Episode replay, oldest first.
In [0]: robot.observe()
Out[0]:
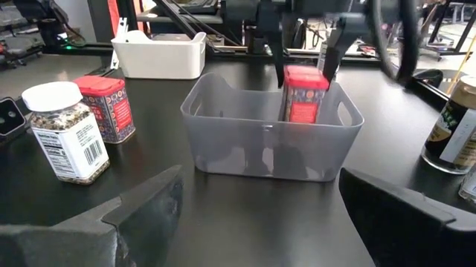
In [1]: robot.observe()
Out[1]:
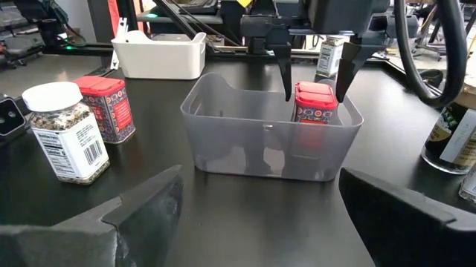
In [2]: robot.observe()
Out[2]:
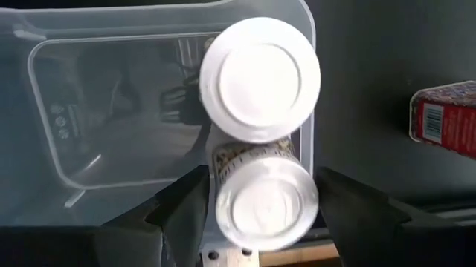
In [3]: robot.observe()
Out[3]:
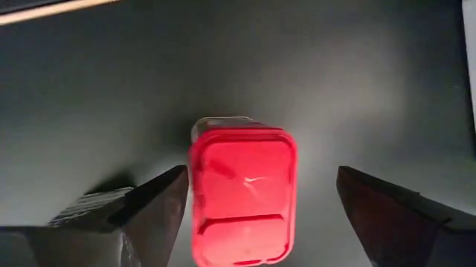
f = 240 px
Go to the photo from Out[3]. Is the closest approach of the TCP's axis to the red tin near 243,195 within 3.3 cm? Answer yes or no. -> yes
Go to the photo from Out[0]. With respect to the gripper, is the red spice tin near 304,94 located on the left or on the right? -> It's right for the red spice tin near 304,94.
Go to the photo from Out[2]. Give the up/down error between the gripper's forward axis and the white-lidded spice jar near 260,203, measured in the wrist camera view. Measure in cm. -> You need 0.4 cm down.
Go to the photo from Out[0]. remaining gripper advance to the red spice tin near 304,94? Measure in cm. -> The red spice tin near 304,94 is 18.5 cm ahead.
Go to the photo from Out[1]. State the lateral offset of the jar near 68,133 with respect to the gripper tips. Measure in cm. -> Best guess: 19.4 cm to the left.
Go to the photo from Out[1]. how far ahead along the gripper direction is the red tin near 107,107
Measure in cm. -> 21.8 cm ahead.
